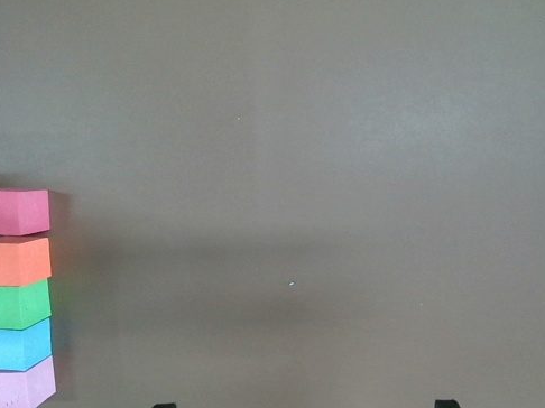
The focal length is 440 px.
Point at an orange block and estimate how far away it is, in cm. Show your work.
Pixel: (15, 261)
Edges: (12, 237), (12, 285)
Apparent span = 285 − 237 = 48 px
True span ≈ 6.6 cm
Depth = focal length × true span ÷ apparent span = 440 × 6.6 ÷ 48 = 60.5 cm
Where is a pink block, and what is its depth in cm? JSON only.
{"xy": [12, 390], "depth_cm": 62.0}
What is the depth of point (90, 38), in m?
0.590
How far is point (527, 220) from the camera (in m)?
0.625
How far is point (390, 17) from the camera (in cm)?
57.9
